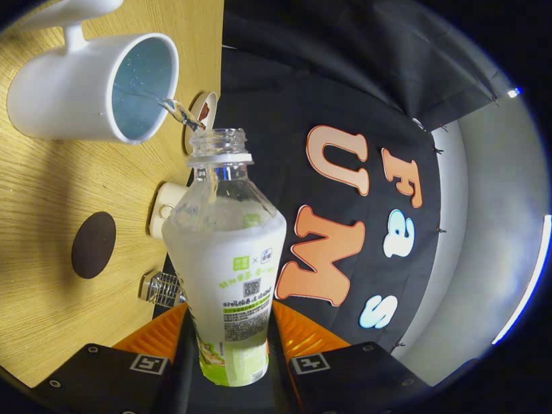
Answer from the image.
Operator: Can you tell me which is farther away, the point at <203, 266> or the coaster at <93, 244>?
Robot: the coaster at <93, 244>
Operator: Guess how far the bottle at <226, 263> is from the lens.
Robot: 8.2 cm
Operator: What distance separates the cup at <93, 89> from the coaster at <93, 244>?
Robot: 24.3 cm
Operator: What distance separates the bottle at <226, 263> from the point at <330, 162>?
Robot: 84.7 cm
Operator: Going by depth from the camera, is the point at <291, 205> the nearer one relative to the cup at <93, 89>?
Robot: no
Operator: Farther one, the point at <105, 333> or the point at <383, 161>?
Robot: the point at <383, 161>
